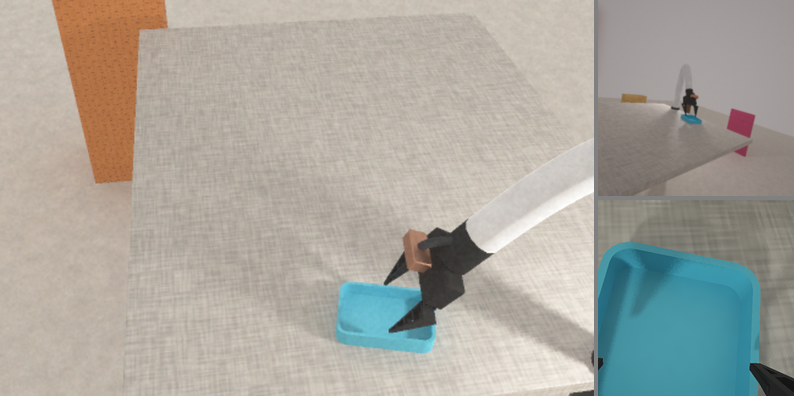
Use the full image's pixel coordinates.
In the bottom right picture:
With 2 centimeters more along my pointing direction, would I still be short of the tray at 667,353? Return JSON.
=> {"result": true}
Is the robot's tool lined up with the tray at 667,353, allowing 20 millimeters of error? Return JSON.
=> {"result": true}
